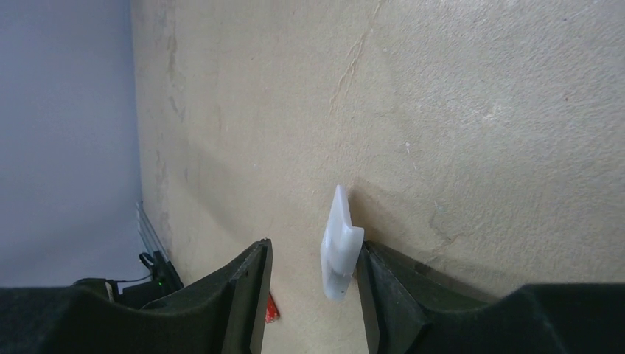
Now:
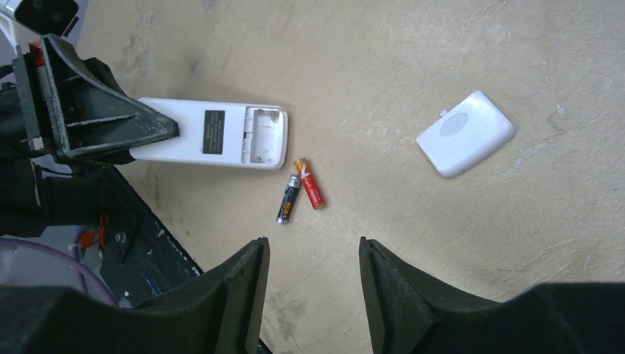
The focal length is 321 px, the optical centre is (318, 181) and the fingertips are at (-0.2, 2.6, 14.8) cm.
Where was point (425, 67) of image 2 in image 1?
[310, 161]
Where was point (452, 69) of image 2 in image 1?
[331, 161]
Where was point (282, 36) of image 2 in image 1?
[220, 140]
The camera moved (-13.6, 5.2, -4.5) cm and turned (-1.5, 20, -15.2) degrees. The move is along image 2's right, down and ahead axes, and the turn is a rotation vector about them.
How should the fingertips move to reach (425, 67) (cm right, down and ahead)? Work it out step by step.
Match in image 1: (310, 161)
Lens distortion: small
Without the rotation = (310, 161) rotated by (1.5, -20, 15.2) degrees = (201, 134)
Parallax in x = 201 - 425 = -224 px
Pixels from centre = 201 - 318 = -117 px
Depth = (focal length · move right - pixels from centre · move ahead) / parallax = (321 · (-13.6) - (-117) · (-4.5)) / (-224) = (-4365.6 - 526.5) / (-224) = -4892.1 / (-224) = 21.8 cm
Right of the camera = (x - centre x) · depth / focal length = (425 - 318) · 21.8 / 321 = 7.3 cm
Down from the camera = (y - centre y) · depth / focal length = (67 - 181) · 21.8 / 321 = -7.7 cm
Offset = (right, down, depth) - fingertips = (7.3, -7.7, 21.8) - (-0.2, 2.6, 14.8) = (7.5, -10.3, 7.0) cm
Between the fingers? no
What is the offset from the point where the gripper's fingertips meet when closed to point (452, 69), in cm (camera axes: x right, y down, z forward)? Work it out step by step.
Match in image 1: (331, 161)
Lens distortion: small
Without the rotation = (331, 161) rotated by (1.5, -20, 15.2) degrees = (223, 140)
Parallax in x = 223 - 452 = -229 px
Pixels from centre = 223 - 318 = -95 px
Depth = (focal length · move right - pixels from centre · move ahead) / parallax = (321 · (-13.6) - (-95) · (-4.5)) / (-229) = (-4365.6 - 427.5) / (-229) = -4793.1 / (-229) = 20.9 cm
Right of the camera ≈ 8.9 cm
Down from the camera ≈ -7.4 cm
Offset = (right, down, depth) - fingertips = (8.9, -7.4, 20.9) - (-0.2, 2.6, 14.8) = (9.1, -10.0, 6.1) cm
Between the fingers? no
